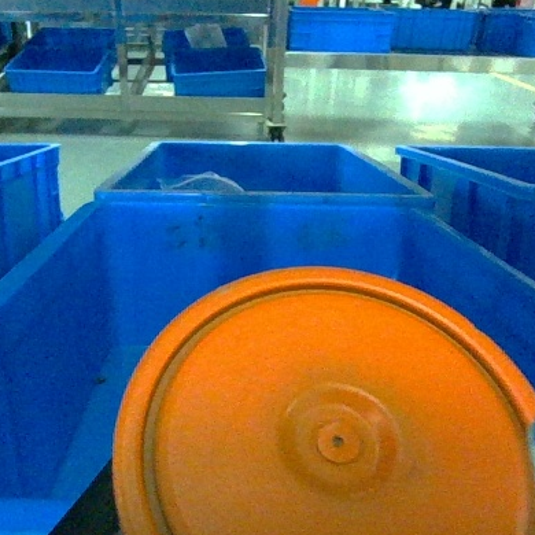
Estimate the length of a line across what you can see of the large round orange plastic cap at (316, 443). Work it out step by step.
Real size ≈ 4.9 cm
Edge pixels: (115, 443), (531, 443)
Size in the image = 531 − 115 = 416 px
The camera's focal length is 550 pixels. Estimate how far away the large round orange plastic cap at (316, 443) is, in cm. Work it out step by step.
Distance = focal length × real size ÷ size in the image = 550 × 4.9 ÷ 416 = 6.5 cm
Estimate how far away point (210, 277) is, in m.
0.557
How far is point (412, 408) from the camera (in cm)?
6.5
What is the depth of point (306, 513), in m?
0.063
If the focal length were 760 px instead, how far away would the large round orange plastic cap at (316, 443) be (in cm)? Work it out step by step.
Distance = focal length × real size ÷ size in the image = 760 × 4.9 ÷ 416 = 9.0 cm
